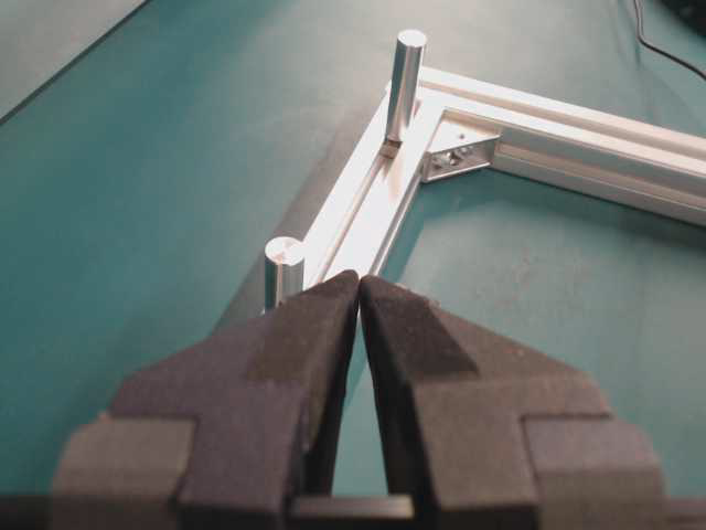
**Need to know how much deeper the surface at x=94, y=246 is than the metal post near x=285, y=269. Give it in centimetres. Tell me briefly.**
Roughly 11.0 centimetres.

**Camera distance of the surface at x=93, y=334 in centimetres? Tell me briefly.**
About 27.9 centimetres from the camera.

**What's the camera depth reading for the surface at x=483, y=122 in centimetres? Tell me briefly.**
35.2 centimetres from the camera.

**how far away is the surface at x=216, y=30 from the camera in this shot
Give it in centimetres. Answer in a sentence.**
I'd estimate 45.0 centimetres.

